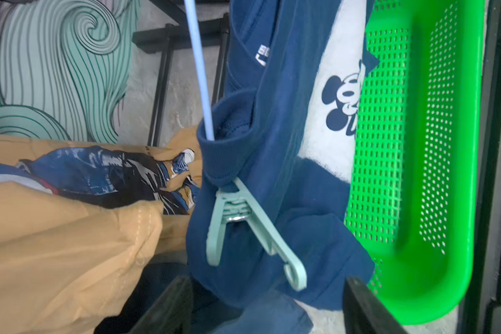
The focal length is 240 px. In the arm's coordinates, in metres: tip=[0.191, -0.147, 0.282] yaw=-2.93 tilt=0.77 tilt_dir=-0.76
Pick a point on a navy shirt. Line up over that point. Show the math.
Navy shirt: at (285, 116)
Where the gripper would land: (360, 214)
Error right in the image ≈ -0.008 m
Error up in the image ≈ 0.075 m
Image right, in the arm's axes = (cos(yaw), sin(yaw)) = (cos(-2.93), sin(-2.93)) = (-0.978, -0.210)
Image up, in the arm's axes = (-sin(yaw), cos(yaw)) = (0.210, -0.978)
Move = error right × image right + error up × image up = -0.008 × (-0.978, -0.210) + 0.075 × (0.210, -0.978) = (0.024, -0.072) m
Target = tip + move = (0.191, -0.147) + (0.024, -0.072) = (0.215, -0.219) m
Distance to move = √(0.024² + (-0.072)²) = 0.076 m
Already lined up (within 0.02 m)? 0.076 ≥ 0.02, so no
